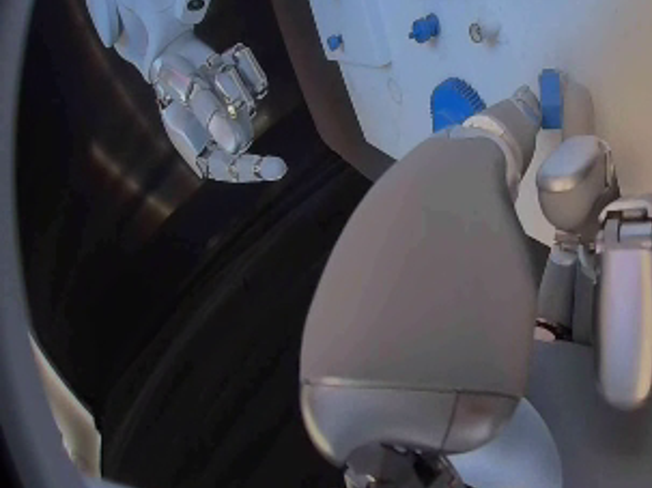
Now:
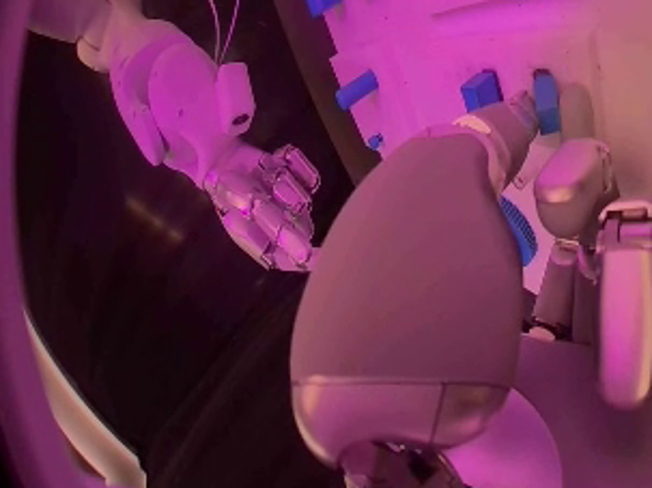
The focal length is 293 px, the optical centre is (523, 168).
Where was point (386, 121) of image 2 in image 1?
[347, 18]
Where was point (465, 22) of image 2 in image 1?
out of view
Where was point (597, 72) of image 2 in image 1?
out of view
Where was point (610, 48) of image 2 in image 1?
out of view
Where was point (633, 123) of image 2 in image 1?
out of view
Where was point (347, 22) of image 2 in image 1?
out of view
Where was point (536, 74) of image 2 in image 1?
out of view
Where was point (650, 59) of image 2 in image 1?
out of view
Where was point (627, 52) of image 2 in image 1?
out of view
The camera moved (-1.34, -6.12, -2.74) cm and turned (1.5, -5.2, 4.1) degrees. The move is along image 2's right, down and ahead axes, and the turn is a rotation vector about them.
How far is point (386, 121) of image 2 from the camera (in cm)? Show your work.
Same point in image 1: (347, 18)
Lens distortion: too large to triangulate
Depth ≈ 28.3 cm
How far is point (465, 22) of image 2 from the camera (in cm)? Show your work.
Same point in image 1: out of view, so can't triangulate
Depth ≈ 16.3 cm
